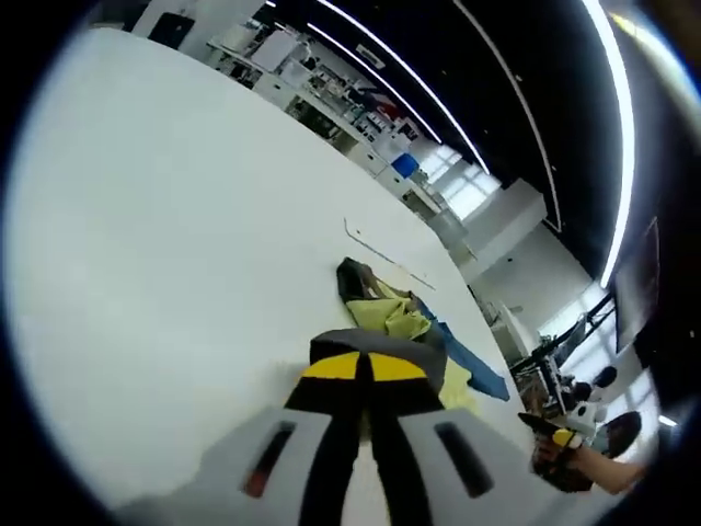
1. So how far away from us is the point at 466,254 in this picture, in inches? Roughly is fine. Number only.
149
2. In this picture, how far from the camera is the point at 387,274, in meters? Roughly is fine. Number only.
0.44
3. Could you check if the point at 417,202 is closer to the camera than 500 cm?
yes
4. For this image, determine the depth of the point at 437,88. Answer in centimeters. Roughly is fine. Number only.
387
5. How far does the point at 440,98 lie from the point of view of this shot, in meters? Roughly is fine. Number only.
4.04
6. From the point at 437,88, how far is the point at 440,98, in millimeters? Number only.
253
